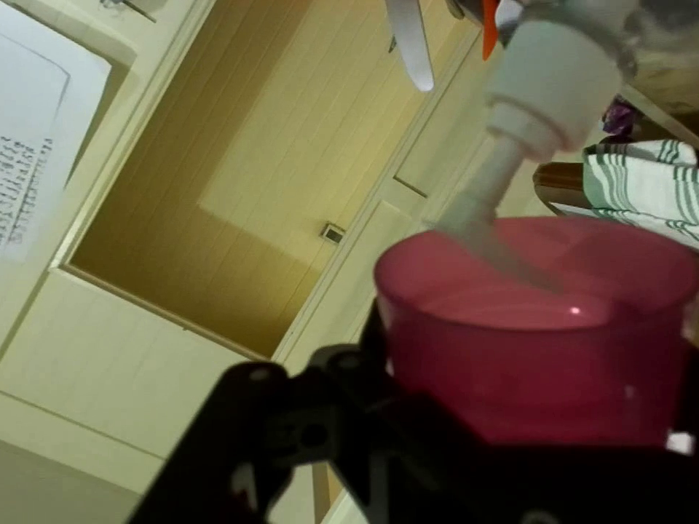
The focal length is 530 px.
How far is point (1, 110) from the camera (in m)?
1.75
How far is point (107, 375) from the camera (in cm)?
193.7
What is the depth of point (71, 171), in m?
1.81
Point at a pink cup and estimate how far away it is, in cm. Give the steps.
Position in the image: (550, 366)
Endpoints: (385, 327), (680, 332)
Size in pixels = √((680 − 385)² + (332 − 327)²) = 295 px
Real size ≈ 6.7 cm
Depth = focal length × real size / size in pixels = 530 × 6.7 / 295 = 12.0 cm
